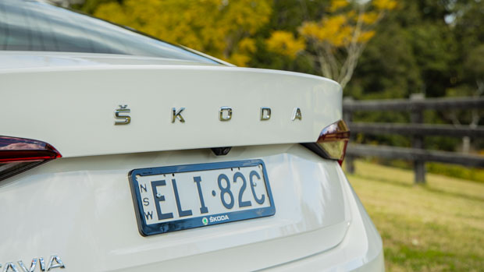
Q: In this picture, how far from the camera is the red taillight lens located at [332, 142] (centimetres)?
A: It's roughly 193.9 centimetres from the lens.
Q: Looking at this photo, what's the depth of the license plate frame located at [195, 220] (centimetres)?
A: Its depth is about 176.8 centimetres.
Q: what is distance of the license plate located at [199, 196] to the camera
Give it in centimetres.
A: It's 177.9 centimetres away.
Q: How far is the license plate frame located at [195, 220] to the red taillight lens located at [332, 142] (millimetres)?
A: Estimated: 448 millimetres.
